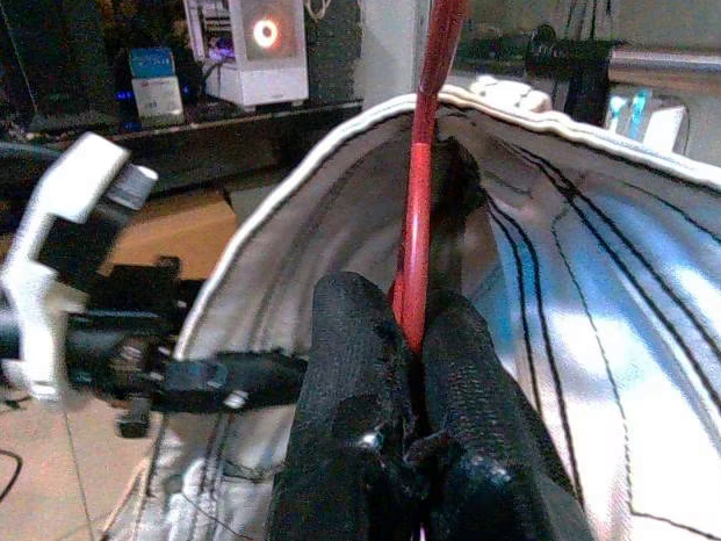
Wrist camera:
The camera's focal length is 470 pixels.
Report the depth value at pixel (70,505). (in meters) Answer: 0.93
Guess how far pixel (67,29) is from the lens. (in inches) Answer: 35
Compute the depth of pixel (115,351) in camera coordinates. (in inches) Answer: 7
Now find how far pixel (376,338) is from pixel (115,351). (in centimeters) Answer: 16
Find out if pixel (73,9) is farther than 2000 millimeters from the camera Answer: no
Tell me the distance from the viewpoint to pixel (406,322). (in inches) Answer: 3
